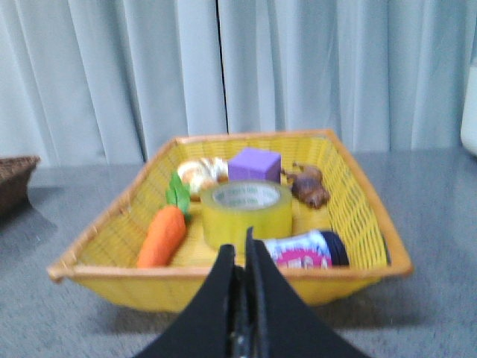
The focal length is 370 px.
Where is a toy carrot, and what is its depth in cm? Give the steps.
Location: (168, 229)
Edges: (153, 218), (185, 233)
Apparent size = sqrt((185 - 153)^2 + (233 - 218)^2) = 35 px
Physical size: about 4.2 cm
Distance = focal length * physical size / apparent size = 370 * 4.2 / 35 = 44.4 cm
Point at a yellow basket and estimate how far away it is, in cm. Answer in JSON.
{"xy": [116, 235], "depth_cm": 39.4}
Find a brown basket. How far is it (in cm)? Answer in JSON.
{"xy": [10, 175], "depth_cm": 57.1}
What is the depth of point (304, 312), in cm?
7.1
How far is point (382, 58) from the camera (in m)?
0.697
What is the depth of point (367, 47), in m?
0.687
